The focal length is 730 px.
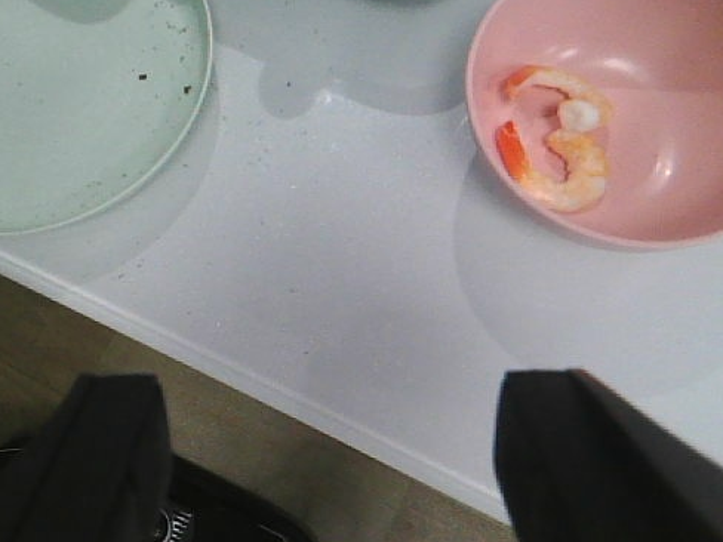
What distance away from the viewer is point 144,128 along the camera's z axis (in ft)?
1.172

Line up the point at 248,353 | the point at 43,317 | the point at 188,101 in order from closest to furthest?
the point at 248,353 < the point at 188,101 < the point at 43,317

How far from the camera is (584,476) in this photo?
0.091 metres

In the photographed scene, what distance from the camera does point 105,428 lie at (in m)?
0.094

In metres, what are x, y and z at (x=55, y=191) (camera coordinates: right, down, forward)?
(-0.150, -0.039, 0.349)

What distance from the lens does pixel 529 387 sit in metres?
0.106

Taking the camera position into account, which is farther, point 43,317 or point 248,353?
point 43,317

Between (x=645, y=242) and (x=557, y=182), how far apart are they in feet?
0.202

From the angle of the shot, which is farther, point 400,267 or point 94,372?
point 94,372

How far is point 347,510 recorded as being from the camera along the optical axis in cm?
103.5

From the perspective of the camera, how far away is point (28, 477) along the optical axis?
8.5 cm

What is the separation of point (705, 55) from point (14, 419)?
104.1 centimetres

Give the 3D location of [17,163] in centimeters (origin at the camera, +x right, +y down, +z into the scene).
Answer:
(-17.1, -5.3, 35.3)

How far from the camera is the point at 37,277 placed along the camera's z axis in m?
0.339

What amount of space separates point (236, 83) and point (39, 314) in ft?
2.875

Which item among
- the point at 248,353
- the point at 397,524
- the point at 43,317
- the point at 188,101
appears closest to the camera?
the point at 248,353

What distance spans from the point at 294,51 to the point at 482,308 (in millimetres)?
161

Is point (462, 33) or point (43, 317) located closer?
point (462, 33)

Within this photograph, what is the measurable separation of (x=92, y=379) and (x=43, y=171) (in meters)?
0.282

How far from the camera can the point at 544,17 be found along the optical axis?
1.084 ft

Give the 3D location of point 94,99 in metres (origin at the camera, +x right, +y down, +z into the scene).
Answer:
(-0.136, -0.087, 0.361)

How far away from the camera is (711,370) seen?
329mm

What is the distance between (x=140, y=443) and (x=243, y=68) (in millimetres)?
302
